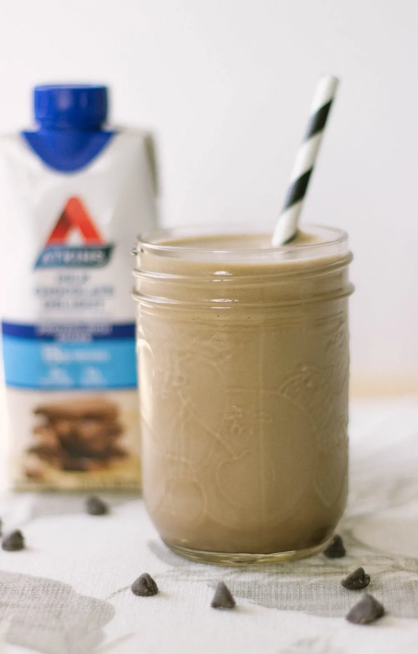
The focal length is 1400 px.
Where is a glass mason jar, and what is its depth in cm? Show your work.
Location: (244, 390)
Edge pixels: (238, 233), (246, 563)
Size in the image = √((246 − 238)² + (563 − 233)²) = 330 px
Actual size ≈ 10.4 cm
Depth = focal length × actual size ÷ size in the image = 1400 × 10.4 ÷ 330 = 44.1 cm
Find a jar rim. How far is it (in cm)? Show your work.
Location: (243, 255)
Edge pixels: (136, 243), (347, 243)
Size in the image = 347 − 136 = 211 px
Actual size ≈ 6.7 cm
Depth = focal length × actual size ÷ size in the image = 1400 × 6.7 ÷ 211 = 44.5 cm
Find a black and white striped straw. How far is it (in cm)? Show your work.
Location: (305, 161)
Edge pixels: (281, 244), (330, 76)
Size in the image = √((330 − 281)² + (244 − 76)²) = 175 px
Actual size ≈ 5.7 cm
Depth = focal length × actual size ÷ size in the image = 1400 × 5.7 ÷ 175 = 45.6 cm
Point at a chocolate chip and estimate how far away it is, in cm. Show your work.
Location: (365, 611)
Edge pixels: (346, 619), (381, 604)
Size in the image = √((381 − 346)² + (619 − 604)²) = 38 px
Actual size ≈ 1.1 cm
Depth = focal length × actual size ÷ size in the image = 1400 × 1.1 ÷ 38 = 40.5 cm
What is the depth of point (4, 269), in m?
0.52
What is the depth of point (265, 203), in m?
0.61
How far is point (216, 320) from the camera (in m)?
0.44
